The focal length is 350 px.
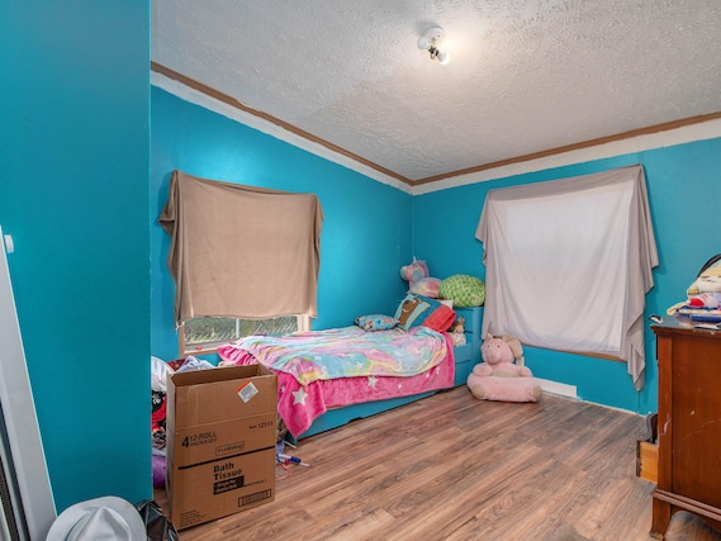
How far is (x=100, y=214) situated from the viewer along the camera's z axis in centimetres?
125

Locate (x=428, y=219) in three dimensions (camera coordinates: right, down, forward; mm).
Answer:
(844, -627, 4340)

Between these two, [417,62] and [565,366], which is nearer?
[417,62]

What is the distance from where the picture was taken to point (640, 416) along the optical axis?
9.02 feet

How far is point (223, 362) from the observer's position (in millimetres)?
2780

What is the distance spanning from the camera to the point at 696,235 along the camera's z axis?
2566 millimetres

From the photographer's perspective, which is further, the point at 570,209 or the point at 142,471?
the point at 570,209

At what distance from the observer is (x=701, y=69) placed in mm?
2023

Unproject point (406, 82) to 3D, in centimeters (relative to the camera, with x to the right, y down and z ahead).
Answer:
(31, -129, 240)

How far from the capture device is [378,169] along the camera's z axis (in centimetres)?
405

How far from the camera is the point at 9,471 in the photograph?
0.99 metres

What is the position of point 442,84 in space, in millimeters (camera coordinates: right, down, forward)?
(558, -1266, 2385)

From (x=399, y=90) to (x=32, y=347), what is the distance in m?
2.47

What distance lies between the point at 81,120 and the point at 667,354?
2.37m

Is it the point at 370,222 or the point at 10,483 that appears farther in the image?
the point at 370,222

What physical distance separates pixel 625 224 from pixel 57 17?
3.59m

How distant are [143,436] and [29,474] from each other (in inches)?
14.4

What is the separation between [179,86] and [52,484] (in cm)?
266

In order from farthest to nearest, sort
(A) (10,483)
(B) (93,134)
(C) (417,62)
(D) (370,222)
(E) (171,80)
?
1. (D) (370,222)
2. (E) (171,80)
3. (C) (417,62)
4. (B) (93,134)
5. (A) (10,483)

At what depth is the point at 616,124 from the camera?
8.92ft

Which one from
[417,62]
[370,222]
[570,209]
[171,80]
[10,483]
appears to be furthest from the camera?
[370,222]

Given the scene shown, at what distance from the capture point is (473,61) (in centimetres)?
212

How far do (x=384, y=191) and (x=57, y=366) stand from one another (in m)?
3.55
